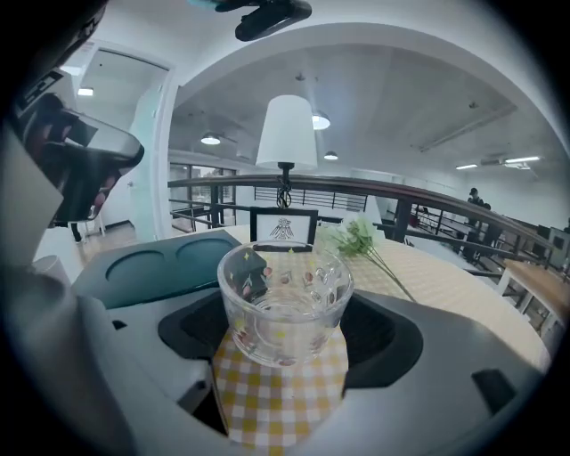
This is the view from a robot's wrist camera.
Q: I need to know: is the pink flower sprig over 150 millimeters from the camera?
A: No pink flower sprig in view, so I can't say.
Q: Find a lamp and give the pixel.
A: <288, 134>
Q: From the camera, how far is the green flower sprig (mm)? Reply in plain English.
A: Relative to the camera, the green flower sprig sits at a depth of 290 millimeters.
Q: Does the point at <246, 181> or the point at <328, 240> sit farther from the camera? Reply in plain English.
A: Of the point at <246, 181> and the point at <328, 240>, the camera is farther from the point at <246, 181>.
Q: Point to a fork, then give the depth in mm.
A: I can't spot any fork.
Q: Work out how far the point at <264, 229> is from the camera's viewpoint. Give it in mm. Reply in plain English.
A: In this image, the depth of the point at <264, 229> is roughly 295 millimeters.
